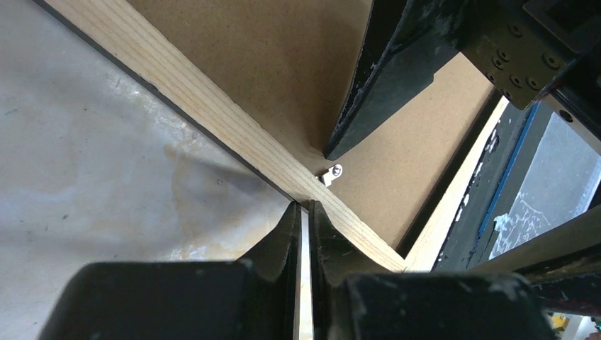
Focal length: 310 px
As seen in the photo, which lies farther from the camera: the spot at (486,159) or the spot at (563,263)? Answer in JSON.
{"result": "spot at (486,159)"}

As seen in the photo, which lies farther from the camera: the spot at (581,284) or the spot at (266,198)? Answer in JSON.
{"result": "spot at (266,198)"}

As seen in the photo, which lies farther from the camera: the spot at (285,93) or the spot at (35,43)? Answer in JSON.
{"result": "spot at (285,93)"}

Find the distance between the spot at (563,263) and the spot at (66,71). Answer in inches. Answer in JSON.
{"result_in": 6.3}

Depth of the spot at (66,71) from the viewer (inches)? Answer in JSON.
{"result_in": 3.8}

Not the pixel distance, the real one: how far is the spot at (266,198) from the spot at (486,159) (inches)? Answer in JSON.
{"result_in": 9.8}

